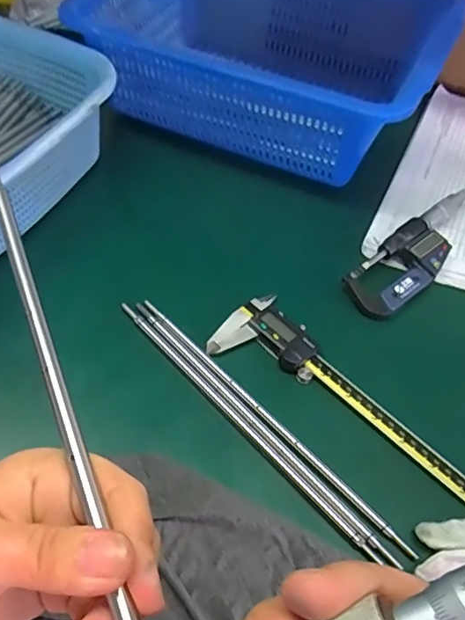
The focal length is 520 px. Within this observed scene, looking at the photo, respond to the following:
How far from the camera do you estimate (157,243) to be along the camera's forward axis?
0.53 meters

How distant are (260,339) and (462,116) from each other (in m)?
0.40

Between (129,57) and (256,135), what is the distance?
0.477ft

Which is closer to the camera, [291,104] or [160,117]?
[291,104]

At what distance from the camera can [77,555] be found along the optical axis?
0.476ft

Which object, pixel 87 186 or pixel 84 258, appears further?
pixel 87 186

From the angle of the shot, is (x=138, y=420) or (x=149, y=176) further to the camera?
(x=149, y=176)

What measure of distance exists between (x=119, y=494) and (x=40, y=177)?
14.55 inches

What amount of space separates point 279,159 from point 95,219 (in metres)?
0.20

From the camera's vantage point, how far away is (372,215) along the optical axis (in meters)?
0.54

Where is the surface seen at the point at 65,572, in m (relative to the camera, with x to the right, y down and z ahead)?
(-0.050, 0.079, 0.144)

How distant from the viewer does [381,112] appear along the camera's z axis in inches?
18.43

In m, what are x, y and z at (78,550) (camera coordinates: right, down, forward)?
(-0.047, 0.073, 0.146)

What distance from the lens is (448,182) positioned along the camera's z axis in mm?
576

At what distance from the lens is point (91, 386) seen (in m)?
0.40

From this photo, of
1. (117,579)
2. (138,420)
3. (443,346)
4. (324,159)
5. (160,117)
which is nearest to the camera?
(117,579)

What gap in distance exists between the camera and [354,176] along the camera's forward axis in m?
0.57

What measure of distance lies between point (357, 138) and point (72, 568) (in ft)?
1.49

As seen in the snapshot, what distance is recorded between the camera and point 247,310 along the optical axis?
17.75 inches

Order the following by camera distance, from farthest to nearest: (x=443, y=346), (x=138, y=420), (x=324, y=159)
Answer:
(x=324, y=159) → (x=443, y=346) → (x=138, y=420)

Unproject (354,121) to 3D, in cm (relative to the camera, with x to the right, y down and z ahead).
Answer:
(10.2, -15.7, 48.6)

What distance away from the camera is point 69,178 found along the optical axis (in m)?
0.52

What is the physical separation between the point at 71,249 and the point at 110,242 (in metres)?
0.04
